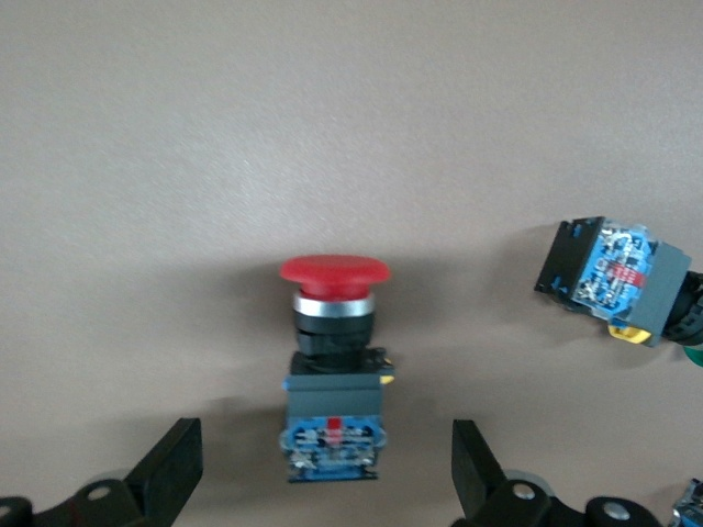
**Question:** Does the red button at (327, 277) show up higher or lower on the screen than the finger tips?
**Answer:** higher

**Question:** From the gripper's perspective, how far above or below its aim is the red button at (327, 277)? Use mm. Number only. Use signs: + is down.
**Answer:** -61

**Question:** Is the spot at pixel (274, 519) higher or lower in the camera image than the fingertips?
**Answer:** lower

